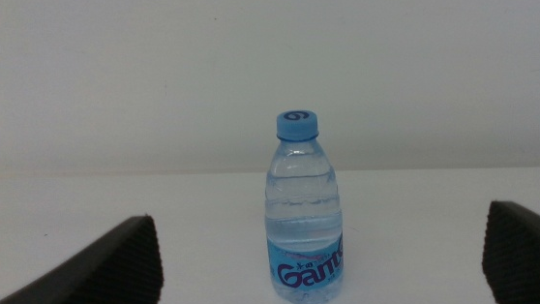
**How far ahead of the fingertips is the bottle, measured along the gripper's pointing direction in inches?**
8 inches forward.

